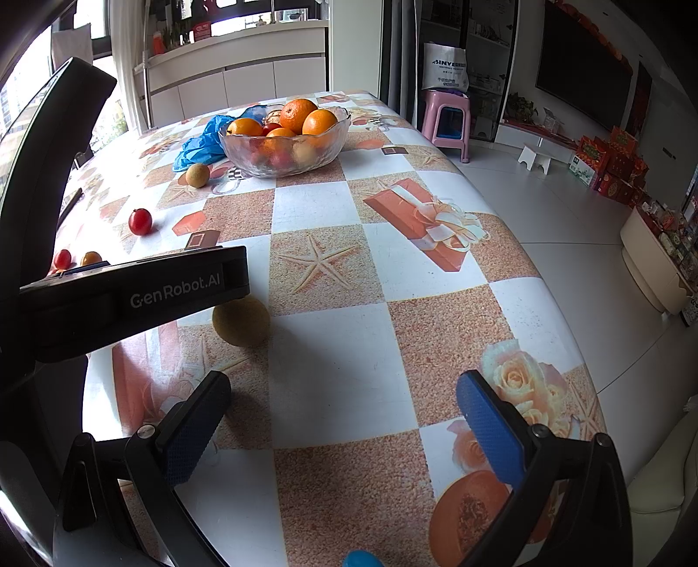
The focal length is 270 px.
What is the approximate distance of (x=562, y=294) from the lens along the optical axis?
849mm

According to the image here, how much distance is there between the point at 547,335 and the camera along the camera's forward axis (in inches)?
4.70

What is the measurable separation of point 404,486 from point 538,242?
1.371m

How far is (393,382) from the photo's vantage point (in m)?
0.115

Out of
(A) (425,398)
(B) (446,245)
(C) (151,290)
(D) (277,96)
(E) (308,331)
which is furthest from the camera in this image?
(D) (277,96)

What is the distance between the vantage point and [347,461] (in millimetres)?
94

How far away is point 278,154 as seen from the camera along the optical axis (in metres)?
0.190

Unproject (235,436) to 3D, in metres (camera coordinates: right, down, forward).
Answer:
(-0.047, 0.060, 0.099)

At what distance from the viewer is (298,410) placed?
108mm

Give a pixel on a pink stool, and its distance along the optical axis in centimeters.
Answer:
(446, 122), 129.4 centimeters

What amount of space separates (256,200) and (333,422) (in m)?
0.179

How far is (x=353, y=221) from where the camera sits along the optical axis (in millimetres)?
182

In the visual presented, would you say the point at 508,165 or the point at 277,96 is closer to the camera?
the point at 277,96

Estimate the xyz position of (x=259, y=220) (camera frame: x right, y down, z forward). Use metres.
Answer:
(-0.061, -0.058, 0.185)

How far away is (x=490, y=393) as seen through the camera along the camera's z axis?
8.5 centimetres

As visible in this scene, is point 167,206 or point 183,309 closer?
point 183,309

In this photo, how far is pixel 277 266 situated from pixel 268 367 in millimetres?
64
